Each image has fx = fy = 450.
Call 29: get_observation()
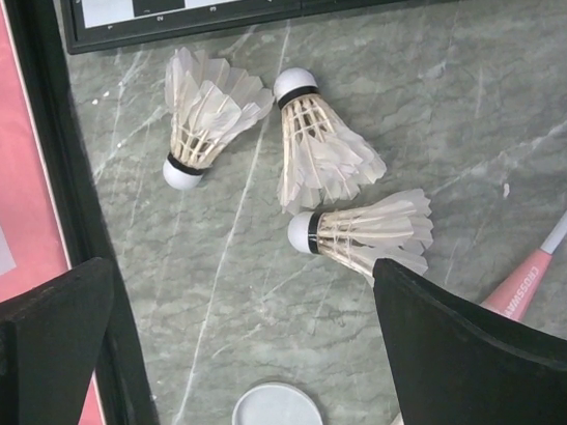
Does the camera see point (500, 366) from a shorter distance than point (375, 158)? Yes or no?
Yes.
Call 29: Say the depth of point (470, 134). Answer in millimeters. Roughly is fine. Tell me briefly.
Close to 279 mm.
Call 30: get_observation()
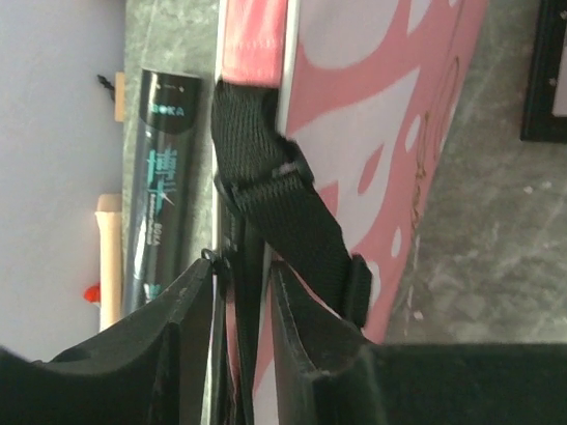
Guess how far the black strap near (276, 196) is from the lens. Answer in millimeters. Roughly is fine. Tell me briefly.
The black strap near (276, 196) sits about 117 mm away.
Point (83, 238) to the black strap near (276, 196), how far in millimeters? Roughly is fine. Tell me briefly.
Approximately 684 mm.
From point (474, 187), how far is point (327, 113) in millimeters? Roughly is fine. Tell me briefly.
About 215 mm, straight-line.
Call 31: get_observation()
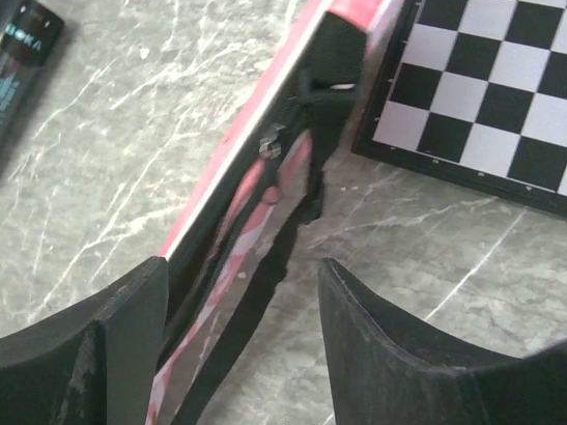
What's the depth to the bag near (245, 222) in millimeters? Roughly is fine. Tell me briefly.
Approximately 195 mm.
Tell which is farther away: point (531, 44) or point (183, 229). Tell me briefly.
Point (531, 44), it's more distant.
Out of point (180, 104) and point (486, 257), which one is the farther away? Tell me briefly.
Point (180, 104), by depth.
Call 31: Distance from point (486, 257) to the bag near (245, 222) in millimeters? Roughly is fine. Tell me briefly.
I'd say 258 mm.
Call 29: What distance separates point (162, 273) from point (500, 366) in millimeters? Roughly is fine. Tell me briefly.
roughly 282 mm
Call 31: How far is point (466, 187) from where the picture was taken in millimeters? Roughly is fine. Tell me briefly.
Maybe 385 mm.
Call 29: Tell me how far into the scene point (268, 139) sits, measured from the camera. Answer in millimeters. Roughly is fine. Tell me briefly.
Roughly 299 mm from the viewpoint.
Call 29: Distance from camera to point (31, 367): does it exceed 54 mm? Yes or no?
Yes.
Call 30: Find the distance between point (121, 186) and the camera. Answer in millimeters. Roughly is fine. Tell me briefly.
Its depth is about 747 mm.
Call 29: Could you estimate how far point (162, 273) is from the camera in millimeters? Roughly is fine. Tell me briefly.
Somewhere near 326 mm.
